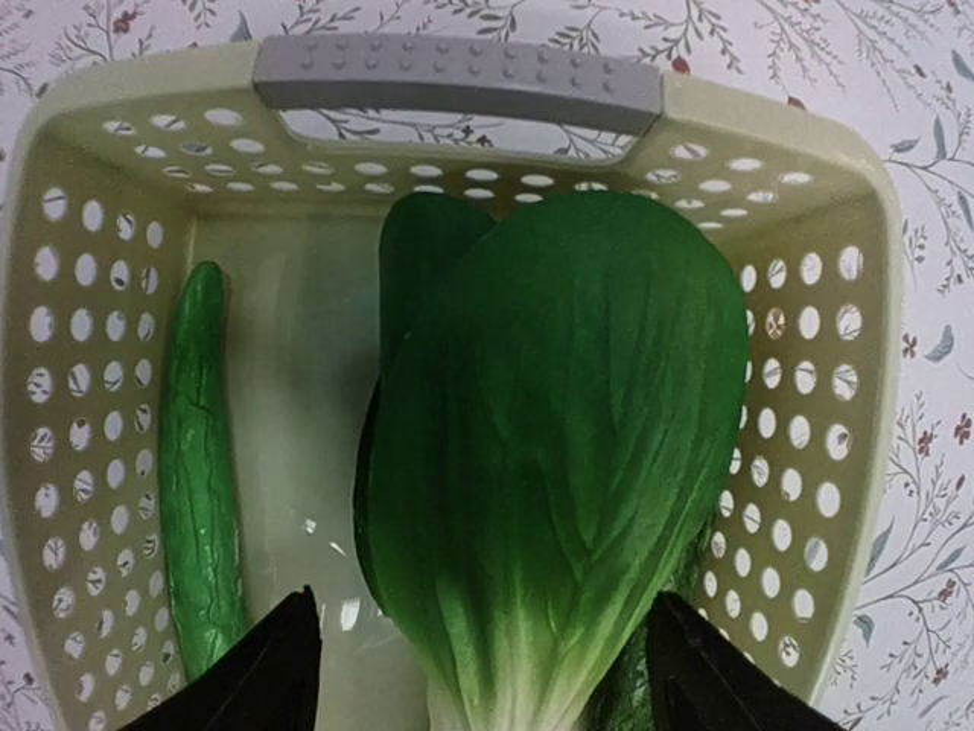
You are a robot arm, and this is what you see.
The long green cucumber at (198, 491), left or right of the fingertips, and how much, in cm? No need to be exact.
9 cm to the left.
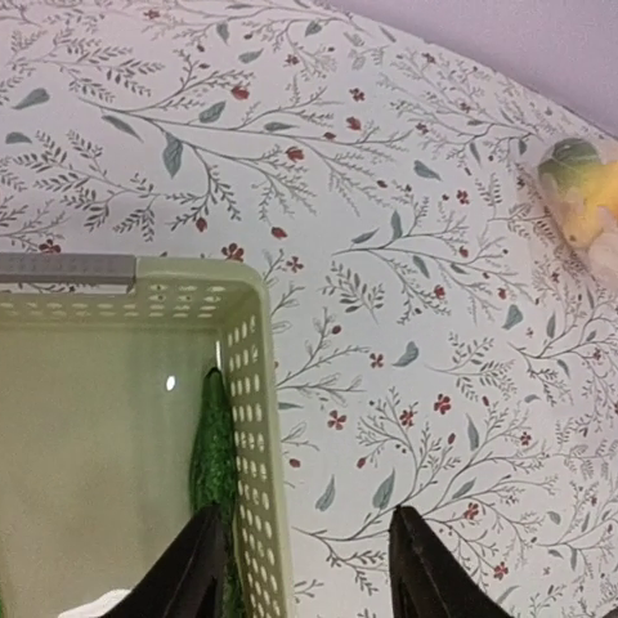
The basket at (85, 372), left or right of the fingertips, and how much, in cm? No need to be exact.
14 cm to the left.
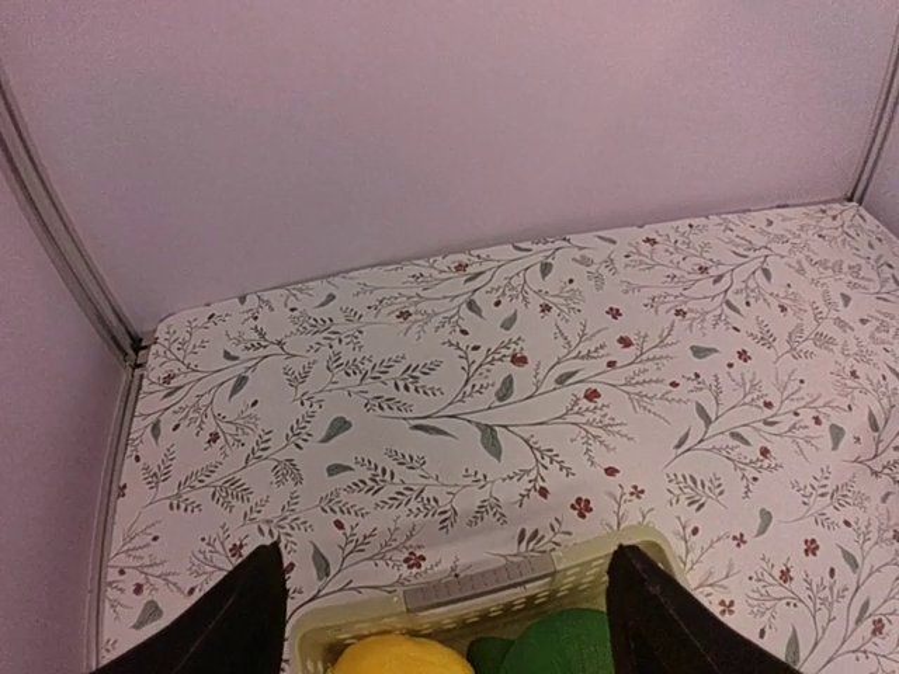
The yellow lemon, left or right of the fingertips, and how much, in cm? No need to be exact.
3 cm to the left.
